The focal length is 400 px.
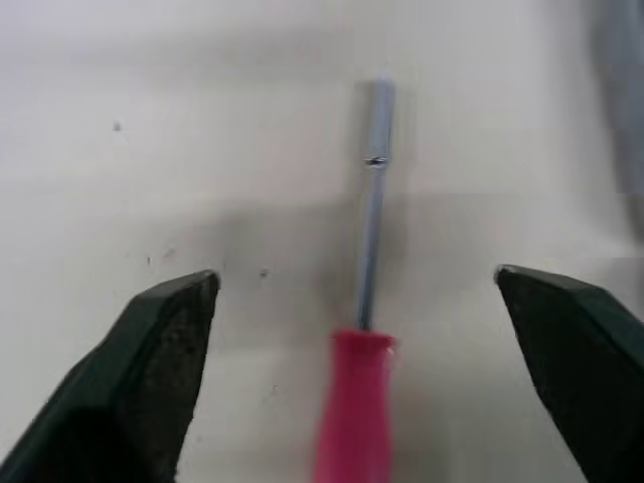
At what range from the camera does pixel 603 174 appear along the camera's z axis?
0.431 ft

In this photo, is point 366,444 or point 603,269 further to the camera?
point 603,269

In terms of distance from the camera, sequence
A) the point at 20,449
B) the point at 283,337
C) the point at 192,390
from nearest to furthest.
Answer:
1. the point at 20,449
2. the point at 192,390
3. the point at 283,337

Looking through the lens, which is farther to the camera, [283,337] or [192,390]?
[283,337]

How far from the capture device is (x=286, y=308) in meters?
0.12

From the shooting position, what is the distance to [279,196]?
0.13 m

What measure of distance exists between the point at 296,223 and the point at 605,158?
0.11m

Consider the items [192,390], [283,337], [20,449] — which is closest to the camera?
[20,449]

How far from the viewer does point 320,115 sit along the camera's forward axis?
139 millimetres

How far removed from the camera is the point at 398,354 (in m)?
0.11

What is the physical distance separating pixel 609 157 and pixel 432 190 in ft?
0.20

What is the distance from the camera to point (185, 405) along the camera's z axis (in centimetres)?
7.6

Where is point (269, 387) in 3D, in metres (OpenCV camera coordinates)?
(-0.015, 0.040, 0.109)

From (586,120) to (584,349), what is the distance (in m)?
0.10

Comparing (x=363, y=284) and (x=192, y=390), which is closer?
(x=192, y=390)

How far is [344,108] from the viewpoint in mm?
140

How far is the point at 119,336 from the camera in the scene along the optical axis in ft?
0.21

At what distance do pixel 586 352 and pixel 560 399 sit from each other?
1.3cm

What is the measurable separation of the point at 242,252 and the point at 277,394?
1.76 inches

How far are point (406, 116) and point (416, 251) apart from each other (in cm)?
4.8

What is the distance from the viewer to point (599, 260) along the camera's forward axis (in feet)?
0.41

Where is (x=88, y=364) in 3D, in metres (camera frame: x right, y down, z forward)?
(-0.036, 0.019, 0.060)

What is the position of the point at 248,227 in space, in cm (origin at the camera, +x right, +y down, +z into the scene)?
(-2.5, -0.5, 12.9)
